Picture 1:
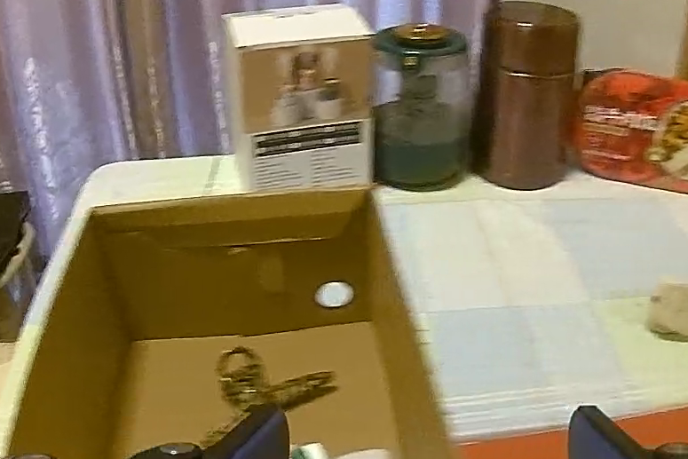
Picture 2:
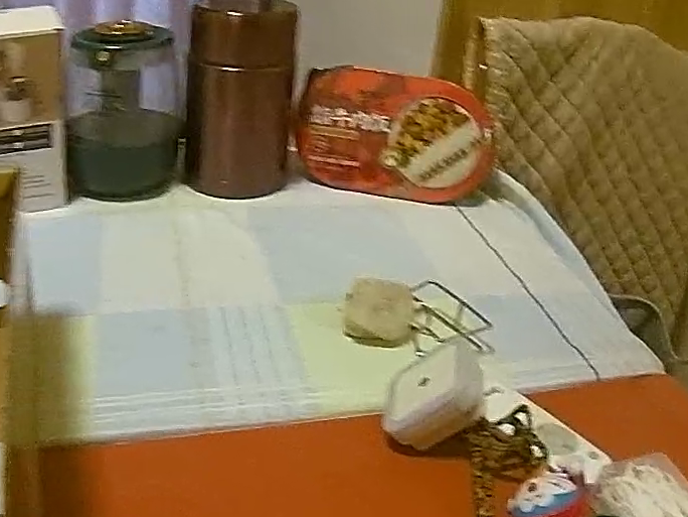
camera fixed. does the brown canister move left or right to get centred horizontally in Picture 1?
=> left
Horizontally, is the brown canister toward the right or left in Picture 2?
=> left
